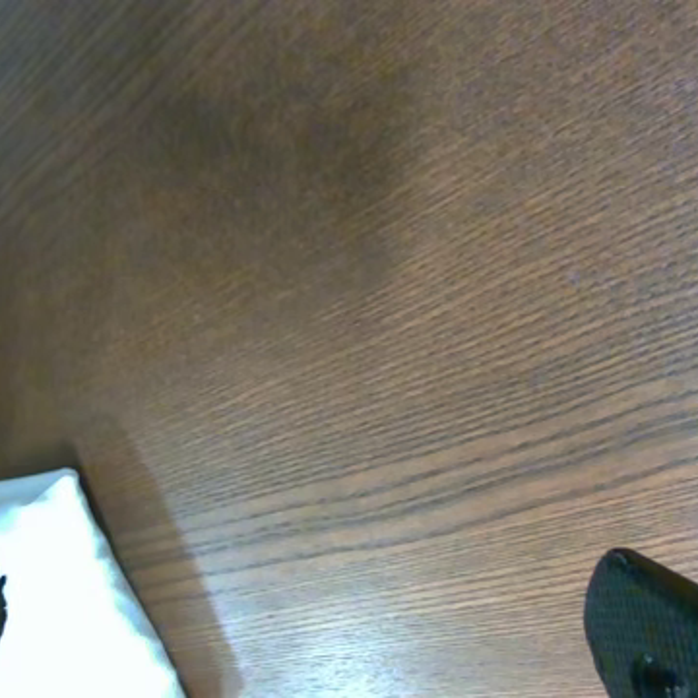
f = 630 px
Is the white cloth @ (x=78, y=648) left or right of the gripper, and by how much?
a) left 99 mm b) right 99 mm
=> a)
How far must I push the gripper forward so the fingertips line up with the white cloth?
a) 43 mm b) 74 mm c) 222 mm d) 128 mm
=> d)
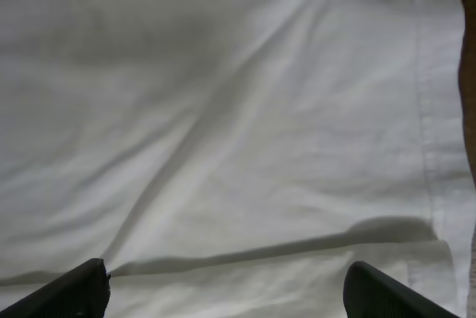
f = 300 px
Is the white cloth @ (x=176, y=135) left or right of the gripper, and by how much?
a) left 31 mm b) right 31 mm
=> a)
How far must I push the gripper forward so the fingertips line up with the white cloth @ (x=176, y=135)?
a) 150 mm b) 106 mm c) 75 mm
=> b)
